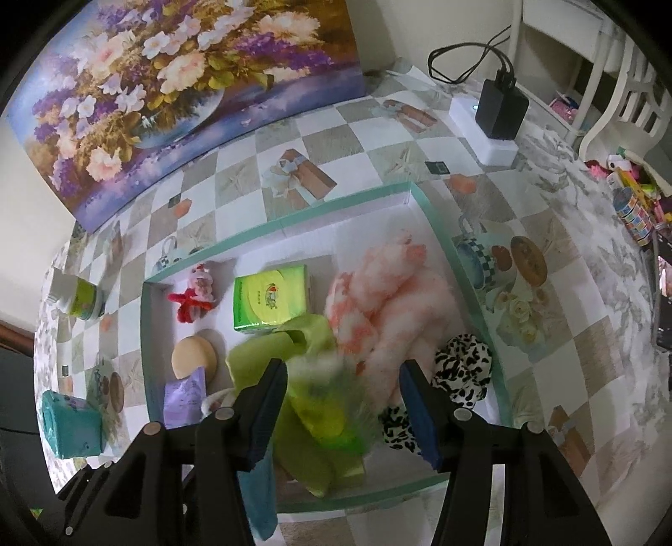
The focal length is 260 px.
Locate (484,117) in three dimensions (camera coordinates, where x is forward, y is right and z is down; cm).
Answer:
(20.6, 16.4, -20.3)

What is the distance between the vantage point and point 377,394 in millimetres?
141

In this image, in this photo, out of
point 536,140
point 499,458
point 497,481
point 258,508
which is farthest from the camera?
point 536,140

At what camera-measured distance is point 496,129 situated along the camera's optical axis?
202 millimetres

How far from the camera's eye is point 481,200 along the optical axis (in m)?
0.226

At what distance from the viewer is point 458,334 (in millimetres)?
187

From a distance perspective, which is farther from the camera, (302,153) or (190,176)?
(190,176)

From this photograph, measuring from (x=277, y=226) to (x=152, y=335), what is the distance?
0.575ft

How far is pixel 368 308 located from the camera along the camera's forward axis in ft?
0.517

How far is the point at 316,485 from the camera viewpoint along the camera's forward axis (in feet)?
0.505

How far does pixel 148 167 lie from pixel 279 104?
9.38 inches

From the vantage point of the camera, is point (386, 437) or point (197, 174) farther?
point (197, 174)

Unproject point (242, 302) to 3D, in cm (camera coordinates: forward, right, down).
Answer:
(19.7, -7.8, 0.5)

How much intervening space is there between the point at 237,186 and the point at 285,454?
11.27 inches

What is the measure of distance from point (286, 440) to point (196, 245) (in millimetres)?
229

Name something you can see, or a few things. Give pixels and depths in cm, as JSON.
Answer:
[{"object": "teal-rimmed white tray", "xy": [443, 241], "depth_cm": 19.3}, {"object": "leopard scrunchie", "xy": [457, 373], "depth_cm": 14.1}, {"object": "green cloth", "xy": [261, 357], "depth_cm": 17.4}, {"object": "white box", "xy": [495, 152], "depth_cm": 22.2}, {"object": "green tissue pack", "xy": [323, 403], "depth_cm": 14.1}]

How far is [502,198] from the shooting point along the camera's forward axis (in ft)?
0.736

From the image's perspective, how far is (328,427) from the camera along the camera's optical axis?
0.140 metres
